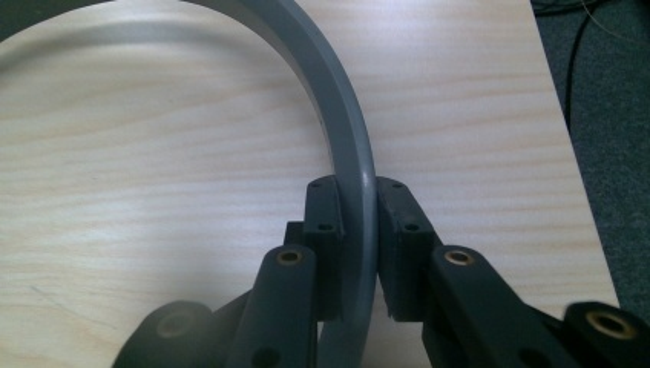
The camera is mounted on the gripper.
**Question:** For this image, is the point at (394, 213) less than 6 cm away from the camera? True or false?
**Answer:** False

**Question:** For this image, is the point at (120, 253) less than 20 cm away from the camera? True or false?
**Answer:** True

**Question:** For this image, is the point at (310, 31) less than 4.6 cm away from the camera? True or false?
**Answer:** False

**Question:** For this image, is the point at (333, 123) less than 20 cm away from the camera? True or false?
**Answer:** True

**Question:** For this image, is the point at (482, 83) less than 10 cm away from the camera? True or false?
**Answer:** False

**Question:** For this image, is the point at (607, 341) less than 3.6 cm away from the camera? True or false?
**Answer:** False

**Question:** Could you work out the distance between the point at (310, 31) and the point at (482, 83) in centimeters? Number only.
**Answer:** 10

**Question:** Length of the straight line joining the point at (394, 213) and the point at (120, 253) in centimeters? Number only.
**Answer:** 12

